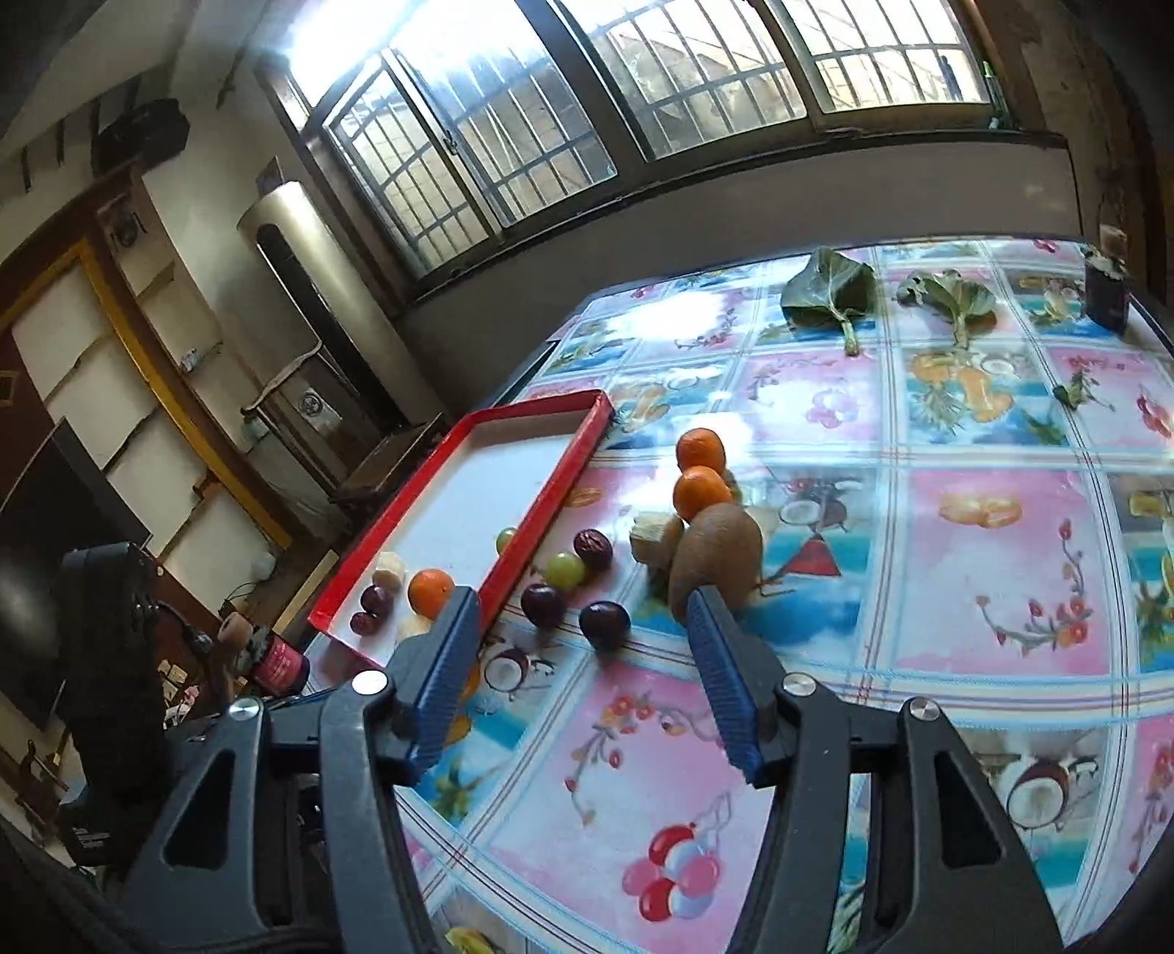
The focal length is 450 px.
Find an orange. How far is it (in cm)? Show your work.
Pixel: (698, 488)
Endpoints: (672, 502), (722, 479)
Apparent span = sqrt((722 - 672)^2 + (502 - 479)^2) = 55 px
Real span: about 3.1 cm
Distance = focal length * real span / apparent span = 450 * 3.1 / 55 = 25.4 cm
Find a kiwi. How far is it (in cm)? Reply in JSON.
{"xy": [719, 551], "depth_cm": 19.3}
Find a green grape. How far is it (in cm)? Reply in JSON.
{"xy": [564, 571], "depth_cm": 26.5}
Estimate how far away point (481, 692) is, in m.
0.241
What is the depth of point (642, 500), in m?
0.305
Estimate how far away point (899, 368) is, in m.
0.270
